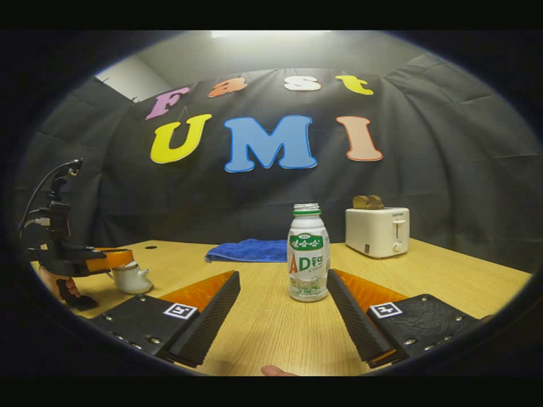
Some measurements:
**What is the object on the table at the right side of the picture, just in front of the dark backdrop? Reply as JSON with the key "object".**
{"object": "white toaster"}

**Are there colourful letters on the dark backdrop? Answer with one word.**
Yes

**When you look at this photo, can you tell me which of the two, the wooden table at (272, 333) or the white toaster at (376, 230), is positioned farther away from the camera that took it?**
white toaster

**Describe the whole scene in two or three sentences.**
A two-jawed gripper reaches over a light wooden table toward a white and green bottle, with other household items around it. Behind the table hangs a dark backdrop decorated with large colourful letters.

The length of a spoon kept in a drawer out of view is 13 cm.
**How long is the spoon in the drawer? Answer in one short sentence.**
The spoon is 13 cm long.

